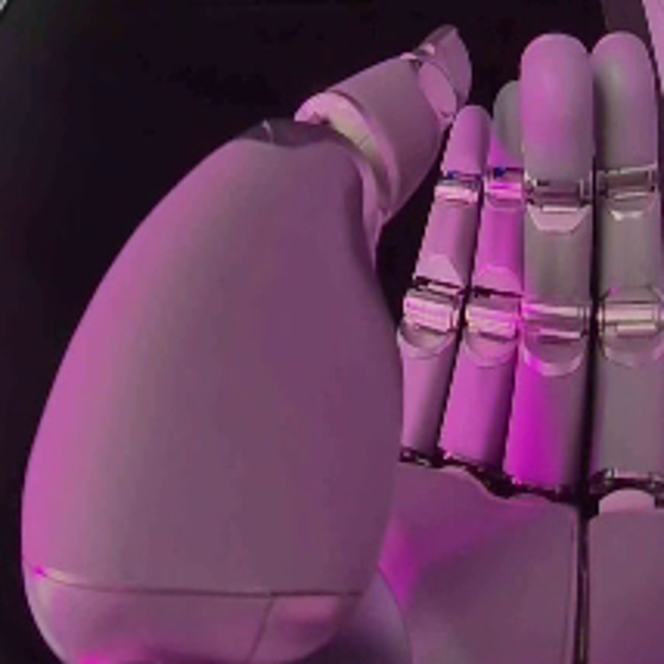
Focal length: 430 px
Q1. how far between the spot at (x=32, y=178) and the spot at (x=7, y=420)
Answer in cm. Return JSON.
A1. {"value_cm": 43.5}

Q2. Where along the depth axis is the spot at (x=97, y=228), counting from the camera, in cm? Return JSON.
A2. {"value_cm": 74.3}

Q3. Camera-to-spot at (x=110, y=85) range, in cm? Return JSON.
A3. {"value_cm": 81.2}

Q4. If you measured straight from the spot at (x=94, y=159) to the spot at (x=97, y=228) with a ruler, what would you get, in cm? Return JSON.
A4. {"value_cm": 13.8}

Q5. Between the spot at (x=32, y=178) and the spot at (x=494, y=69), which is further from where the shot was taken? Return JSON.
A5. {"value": "spot at (x=32, y=178)"}

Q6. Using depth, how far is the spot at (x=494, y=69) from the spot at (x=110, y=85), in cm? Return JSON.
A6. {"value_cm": 83.0}

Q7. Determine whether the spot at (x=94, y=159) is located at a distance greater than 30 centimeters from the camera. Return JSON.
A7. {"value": true}

